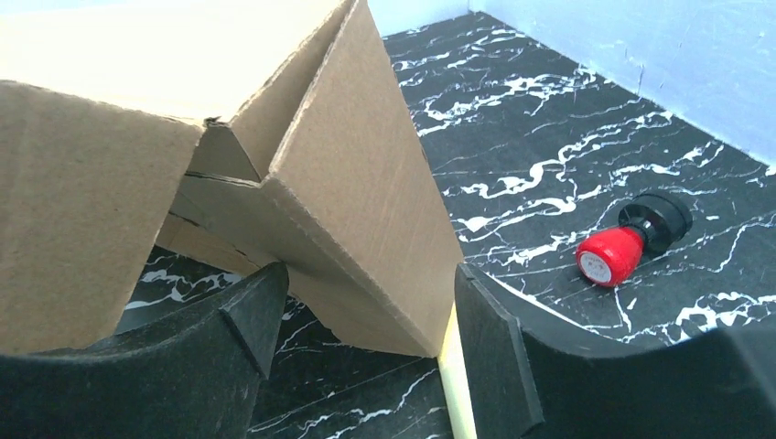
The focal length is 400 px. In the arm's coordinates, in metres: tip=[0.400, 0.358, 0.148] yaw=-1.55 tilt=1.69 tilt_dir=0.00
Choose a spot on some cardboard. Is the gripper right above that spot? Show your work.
Cardboard: pixel (224, 164)
Where the gripper would land: (367, 270)
Gap right in the image ≈ -0.024 m
Gap up in the image ≈ -0.021 m (measured in the arm's xy plane; from this camera angle, the point appears above the landing spot)
Image right, in the arm's axes = (cos(yaw), sin(yaw)) = (cos(-1.55), sin(-1.55)) = (0.021, -1.000)
Image up, in the arm's axes = (-sin(yaw), cos(yaw)) = (1.000, 0.021)
Move = gap right × image right + gap up × image up = -0.024 × (0.021, -1.000) + (-0.021) × (1.000, 0.021) = (-0.022, 0.024) m
New position = tip + move = (0.400, 0.358) + (-0.022, 0.024) = (0.378, 0.382) m
Distance to move = √((-0.022)² + 0.024²) = 0.033 m
Lined up (within 0.02 m)? 0.033 ≥ 0.02, so no
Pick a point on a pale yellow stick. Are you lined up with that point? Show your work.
Pale yellow stick: pixel (451, 356)
Where the gripper would land: (367, 270)
Gap right in the image ≈ 0.035 m
Gap up in the image ≈ 0.020 m (measured in the arm's xy plane; from this camera angle, the point appears below the landing spot)
Image right, in the arm's axes = (cos(yaw), sin(yaw)) = (cos(-1.55), sin(-1.55)) = (0.021, -1.000)
Image up, in the arm's axes = (-sin(yaw), cos(yaw)) = (1.000, 0.021)
Move = gap right × image right + gap up × image up = 0.035 × (0.021, -1.000) + 0.020 × (1.000, 0.021) = (0.021, -0.035) m
New position = tip + move = (0.400, 0.358) + (0.021, -0.035) = (0.421, 0.323) m
Distance to move = √(0.021² + (-0.035)²) = 0.041 m
Lined up (within 0.02 m)? 0.041 ≥ 0.02, so no
